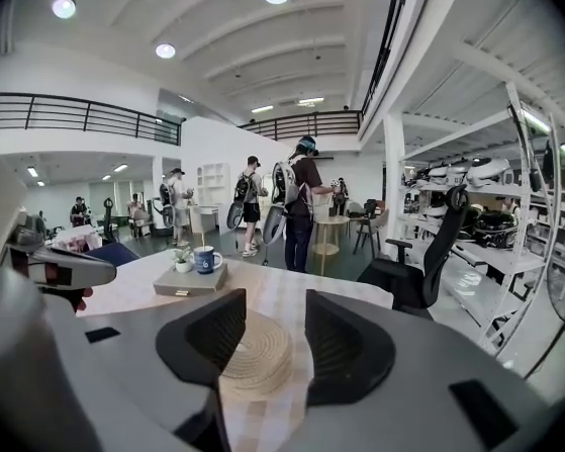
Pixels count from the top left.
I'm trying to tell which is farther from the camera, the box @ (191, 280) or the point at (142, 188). the point at (142, 188)
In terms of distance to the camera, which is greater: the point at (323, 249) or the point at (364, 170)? the point at (364, 170)
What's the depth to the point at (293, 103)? approximately 6.05 m
